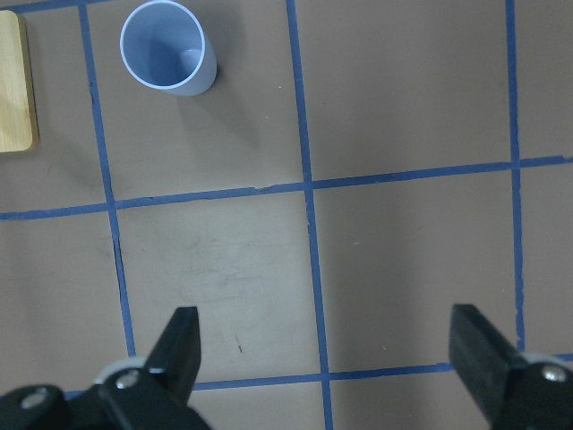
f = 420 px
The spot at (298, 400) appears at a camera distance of 0.524 metres.
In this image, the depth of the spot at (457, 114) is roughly 0.475 metres.
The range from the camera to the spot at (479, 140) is 0.477 metres.
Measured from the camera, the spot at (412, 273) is 0.500 metres away.
